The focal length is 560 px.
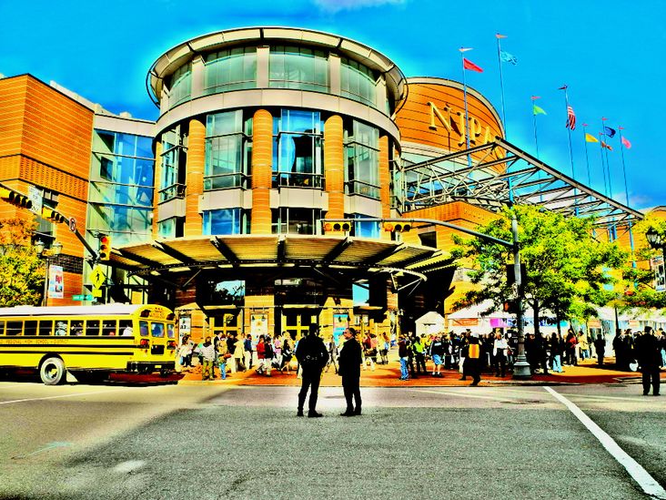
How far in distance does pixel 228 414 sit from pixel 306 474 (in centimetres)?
569

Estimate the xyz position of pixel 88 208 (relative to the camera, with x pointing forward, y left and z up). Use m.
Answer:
(43.47, 18.82, 3.23)

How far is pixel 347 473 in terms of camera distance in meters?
6.10

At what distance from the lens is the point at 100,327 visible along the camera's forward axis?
19329 mm

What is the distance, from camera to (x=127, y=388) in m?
18.6

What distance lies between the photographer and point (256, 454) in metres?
7.23

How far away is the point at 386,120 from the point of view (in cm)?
3997

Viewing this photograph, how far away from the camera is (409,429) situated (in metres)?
9.22

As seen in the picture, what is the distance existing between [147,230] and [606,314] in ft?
110

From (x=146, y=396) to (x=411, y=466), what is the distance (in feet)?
36.1

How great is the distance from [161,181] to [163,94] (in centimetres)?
760

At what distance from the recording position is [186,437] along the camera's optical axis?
8508 millimetres

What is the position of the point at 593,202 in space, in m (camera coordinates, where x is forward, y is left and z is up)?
(51.03, -23.58, 4.28)

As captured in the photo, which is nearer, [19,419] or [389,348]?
[19,419]

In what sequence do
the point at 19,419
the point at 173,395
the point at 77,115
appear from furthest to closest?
the point at 77,115
the point at 173,395
the point at 19,419

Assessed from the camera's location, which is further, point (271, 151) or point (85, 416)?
point (271, 151)

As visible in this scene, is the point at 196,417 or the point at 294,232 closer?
the point at 196,417

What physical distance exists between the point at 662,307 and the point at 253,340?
25067mm

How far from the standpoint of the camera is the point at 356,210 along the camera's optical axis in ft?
119

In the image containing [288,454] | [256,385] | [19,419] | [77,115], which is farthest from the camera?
[77,115]

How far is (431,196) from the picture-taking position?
48406 millimetres

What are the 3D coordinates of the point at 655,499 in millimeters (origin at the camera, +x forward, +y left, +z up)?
(4930, -2818, -2178)

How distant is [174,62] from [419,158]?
1329 inches
